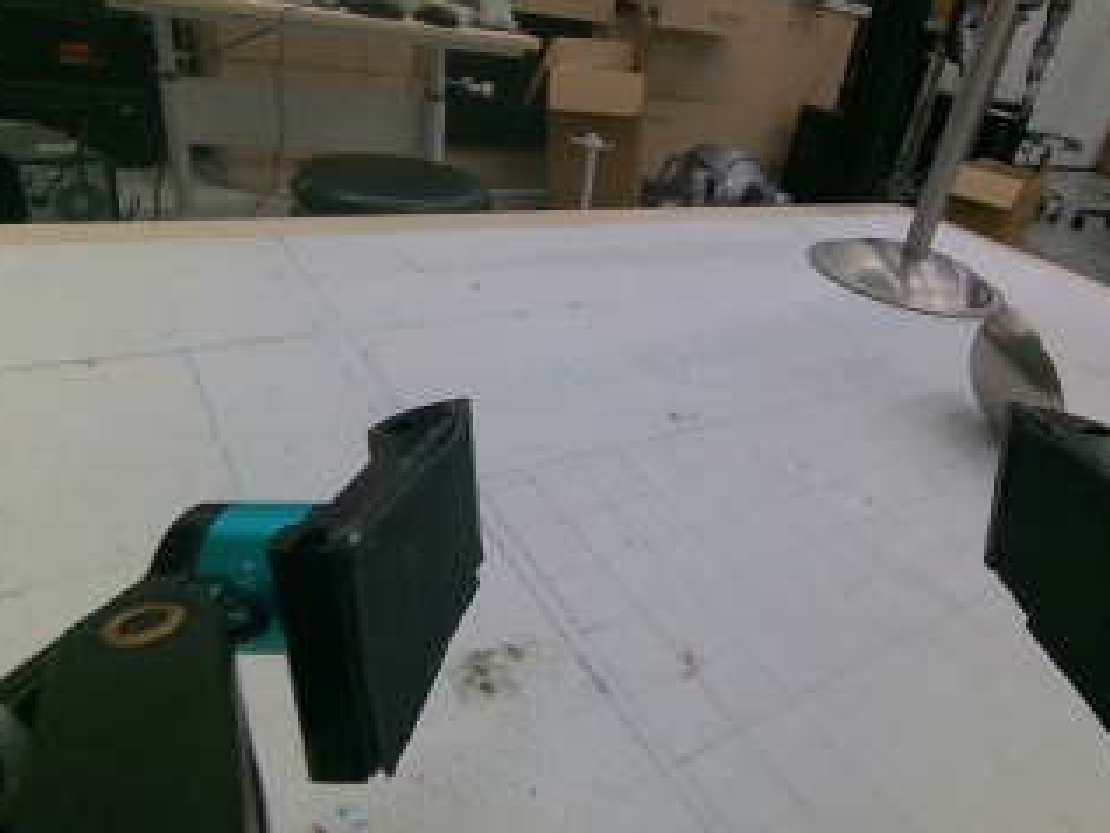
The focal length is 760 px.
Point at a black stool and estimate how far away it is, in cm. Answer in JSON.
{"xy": [344, 183], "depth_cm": 120.7}
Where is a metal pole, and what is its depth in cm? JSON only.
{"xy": [978, 78], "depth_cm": 50.4}
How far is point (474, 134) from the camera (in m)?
2.466
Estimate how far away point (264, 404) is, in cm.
29.0
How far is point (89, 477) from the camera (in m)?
0.239
